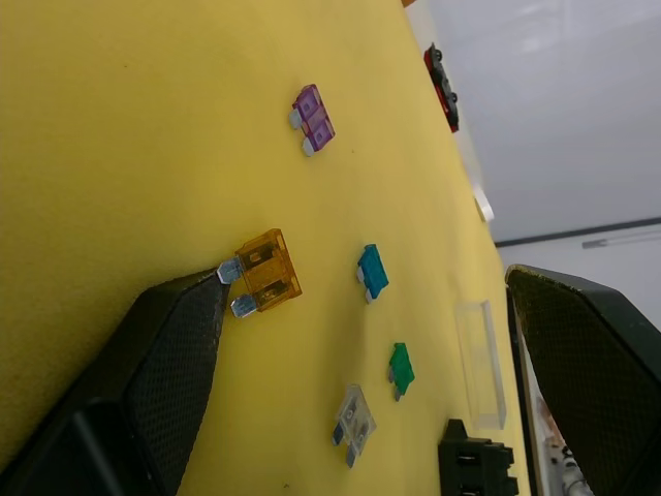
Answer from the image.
1. Give me the depth of the green fuse @ x=401, y=370. (Unit: inches) Tell me briefly.
About 6.8 inches.
2. Is the teal fuse @ x=374, y=273 at less than 3 inches from the camera?
no
3. Let me know the depth of the purple fuse @ x=313, y=119. (Unit: inches) Tell me briefly.
Maybe 5.3 inches.
